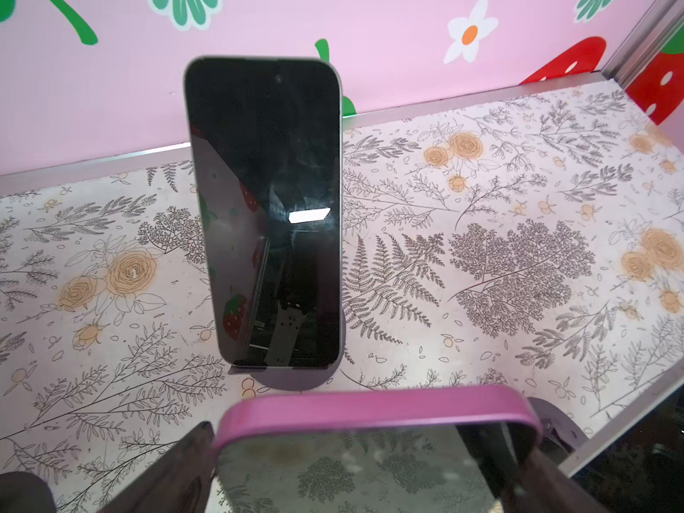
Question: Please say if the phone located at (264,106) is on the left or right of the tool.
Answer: Left!

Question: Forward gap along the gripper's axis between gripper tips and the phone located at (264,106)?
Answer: The phone located at (264,106): 0.088m.

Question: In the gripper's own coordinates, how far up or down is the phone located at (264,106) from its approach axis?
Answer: It's 0.091m up in the gripper's frame.

